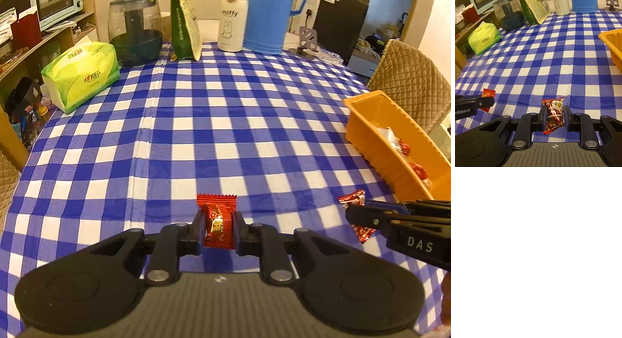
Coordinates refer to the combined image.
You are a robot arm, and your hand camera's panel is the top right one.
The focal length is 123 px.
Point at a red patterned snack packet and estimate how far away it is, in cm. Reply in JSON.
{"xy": [554, 114], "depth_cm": 13.1}
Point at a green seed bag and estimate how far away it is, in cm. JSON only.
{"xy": [529, 0], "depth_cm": 43.3}
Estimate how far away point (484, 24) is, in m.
0.431
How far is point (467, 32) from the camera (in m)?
0.729
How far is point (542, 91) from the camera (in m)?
0.254
